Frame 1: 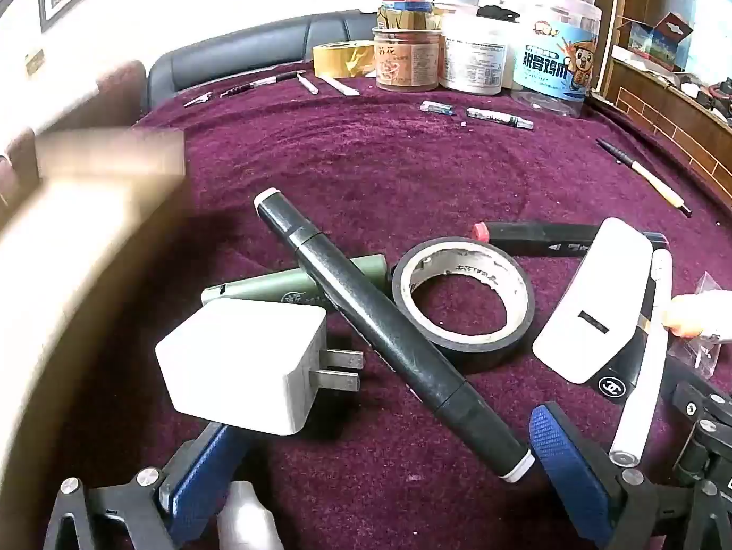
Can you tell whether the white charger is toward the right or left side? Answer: left
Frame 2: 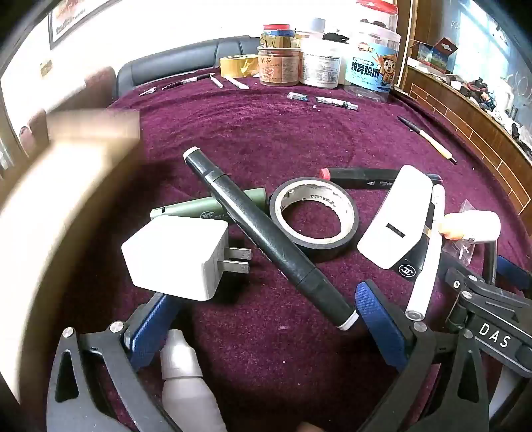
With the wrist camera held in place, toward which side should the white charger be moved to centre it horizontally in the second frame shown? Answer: right
